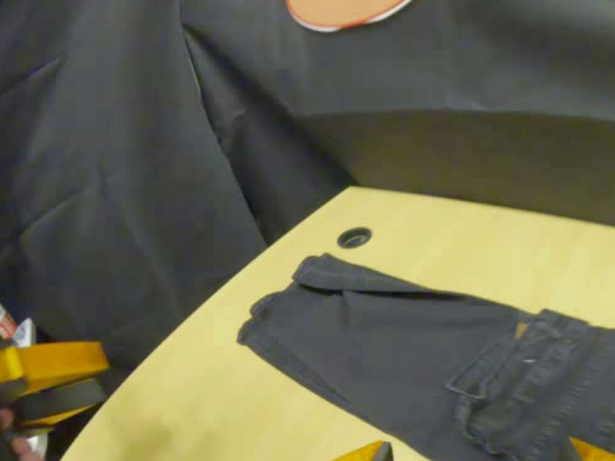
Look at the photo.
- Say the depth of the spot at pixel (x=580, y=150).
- 373 millimeters
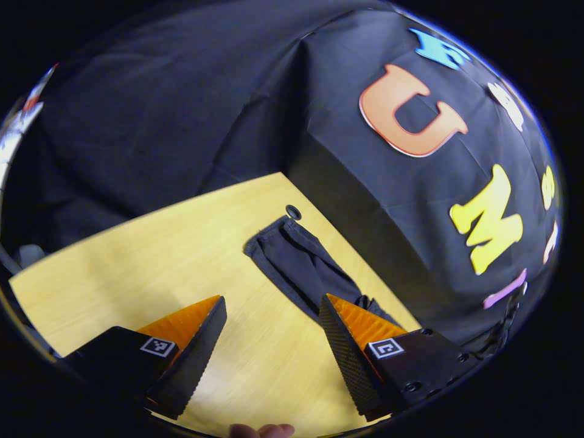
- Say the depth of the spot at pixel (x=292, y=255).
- 377 millimeters
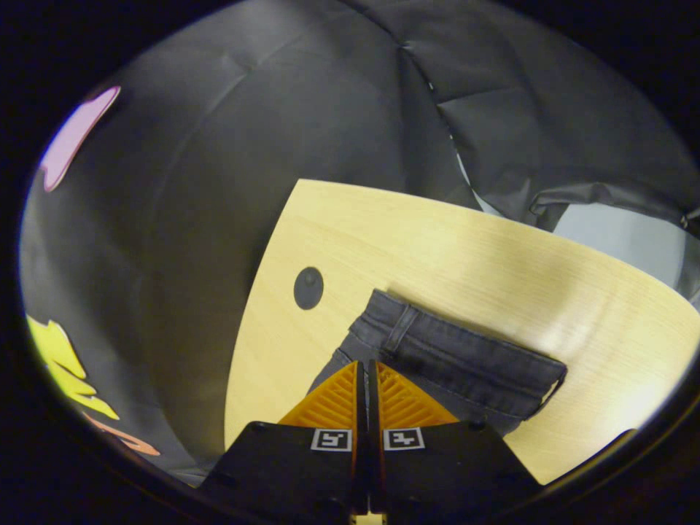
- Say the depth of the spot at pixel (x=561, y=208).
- 555 millimeters
